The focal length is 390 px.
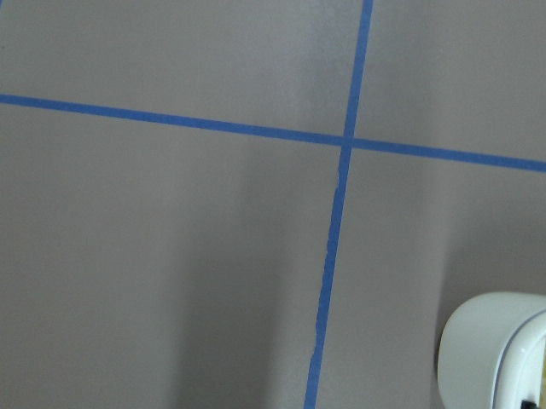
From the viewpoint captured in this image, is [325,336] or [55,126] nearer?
[325,336]

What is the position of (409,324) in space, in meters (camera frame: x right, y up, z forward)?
(0.124, -0.110, 0.359)

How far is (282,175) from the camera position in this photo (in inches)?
15.14

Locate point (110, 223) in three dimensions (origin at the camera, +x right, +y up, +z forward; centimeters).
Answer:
(-16.3, -2.0, 39.3)

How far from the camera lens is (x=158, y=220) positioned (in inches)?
15.33

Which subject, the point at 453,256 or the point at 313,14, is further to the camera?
the point at 313,14

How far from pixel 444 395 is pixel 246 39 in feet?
1.234

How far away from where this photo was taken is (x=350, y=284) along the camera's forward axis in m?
0.367

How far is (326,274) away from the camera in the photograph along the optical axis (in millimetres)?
370

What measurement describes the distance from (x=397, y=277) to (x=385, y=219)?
55mm

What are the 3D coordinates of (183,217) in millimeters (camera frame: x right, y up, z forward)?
(-89, -14, 388)

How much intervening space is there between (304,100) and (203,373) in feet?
0.917

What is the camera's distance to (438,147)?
376mm

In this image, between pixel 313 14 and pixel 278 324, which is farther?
pixel 313 14

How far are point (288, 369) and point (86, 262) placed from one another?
0.727 feet

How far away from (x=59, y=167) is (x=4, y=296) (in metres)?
0.140

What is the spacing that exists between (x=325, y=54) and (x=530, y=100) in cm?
20.1

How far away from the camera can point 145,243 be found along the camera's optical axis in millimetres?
388

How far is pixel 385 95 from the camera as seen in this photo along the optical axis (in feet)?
1.267

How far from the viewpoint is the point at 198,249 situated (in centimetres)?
38.3

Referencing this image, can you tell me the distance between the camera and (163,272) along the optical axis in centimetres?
38.3
